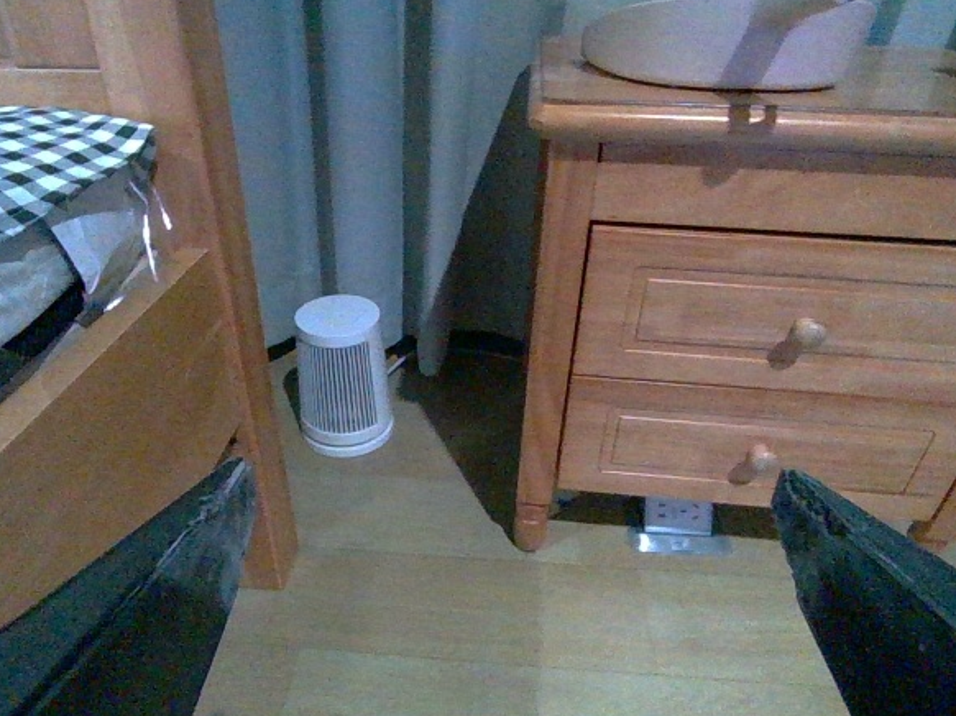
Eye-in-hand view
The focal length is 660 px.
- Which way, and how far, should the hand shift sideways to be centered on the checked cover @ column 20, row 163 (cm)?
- 23.9 centimeters left.
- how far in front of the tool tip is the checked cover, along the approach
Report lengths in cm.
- 27.1 centimeters.
